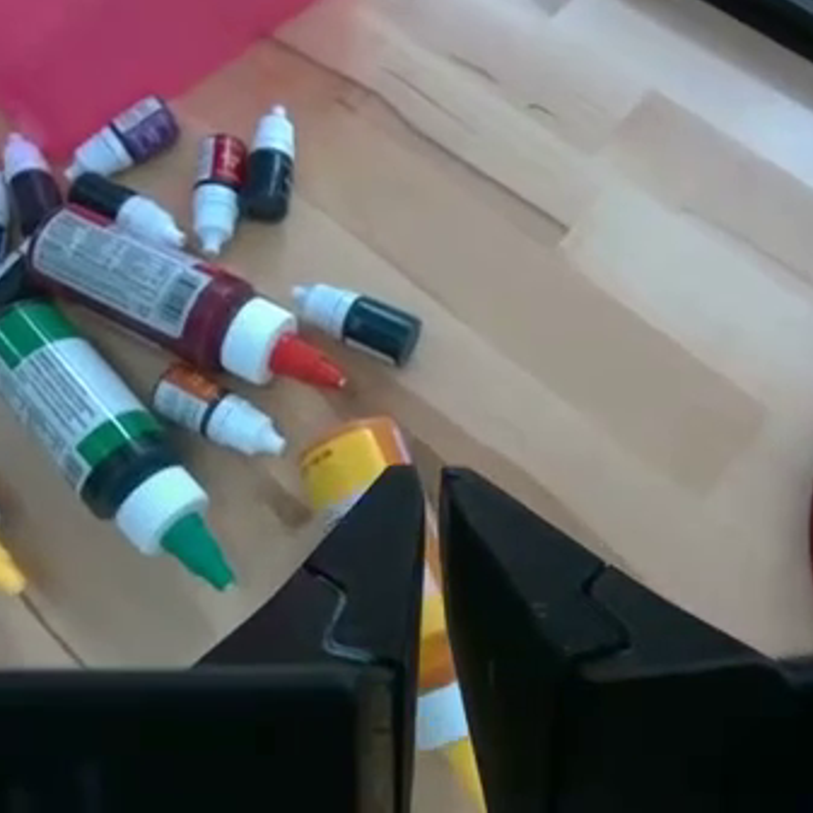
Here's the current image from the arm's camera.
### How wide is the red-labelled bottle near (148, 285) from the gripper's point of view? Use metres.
It's about 0.034 m across.

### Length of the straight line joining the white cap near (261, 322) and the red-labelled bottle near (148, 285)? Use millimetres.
That's roughly 42 mm.

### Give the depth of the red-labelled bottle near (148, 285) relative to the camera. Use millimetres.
About 270 mm.

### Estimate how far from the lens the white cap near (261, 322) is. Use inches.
10.5 in from the camera.

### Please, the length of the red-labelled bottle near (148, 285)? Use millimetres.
It's about 122 mm long.

